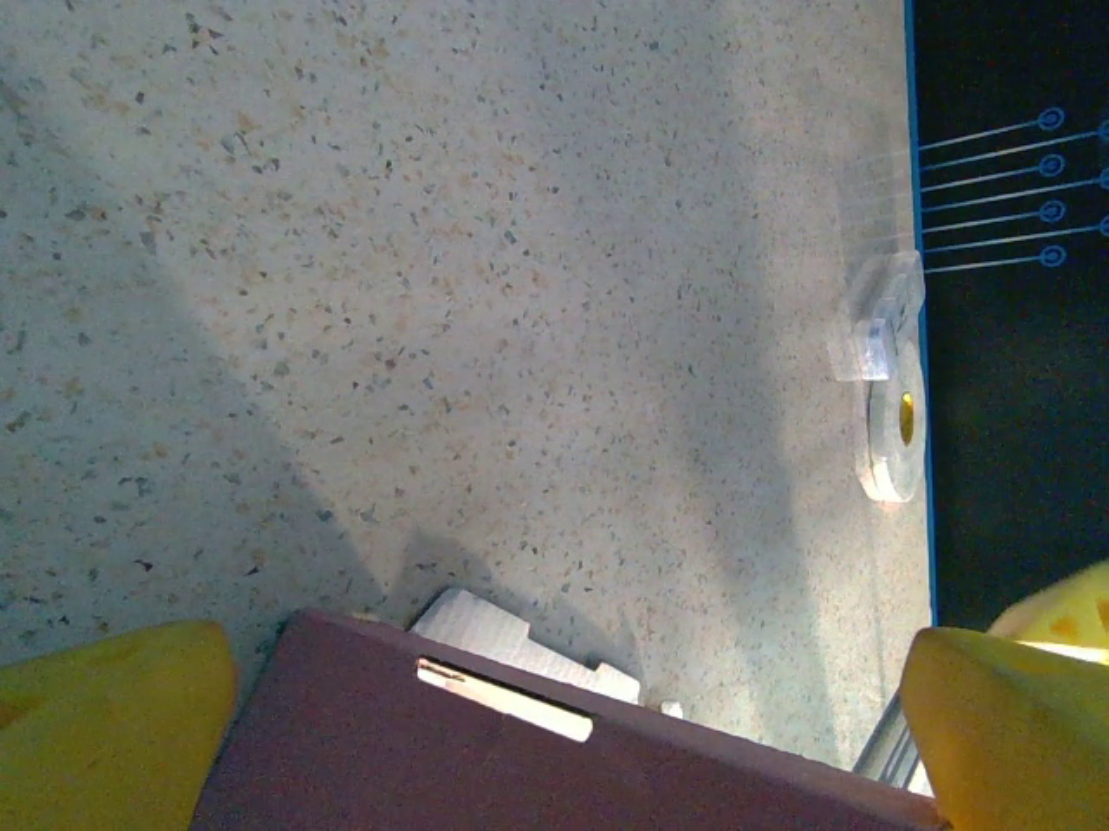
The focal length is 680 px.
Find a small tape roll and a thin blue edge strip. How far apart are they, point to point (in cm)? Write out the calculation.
Small tape roll: at (894, 419), depth ≈ 48.3 cm
Thin blue edge strip: at (910, 47), depth ≈ 58.8 cm
Difference in the image plane ≈ 33.4 cm
Depth difference = 58.8 − 48.3 = 10.5 cm
Straight-line distance = √(difference in the image plane² + depth difference²) = √(33.4² + 10.5²) = 35.0 cm
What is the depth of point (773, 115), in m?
0.349
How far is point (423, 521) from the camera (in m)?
0.179
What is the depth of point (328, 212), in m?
0.158
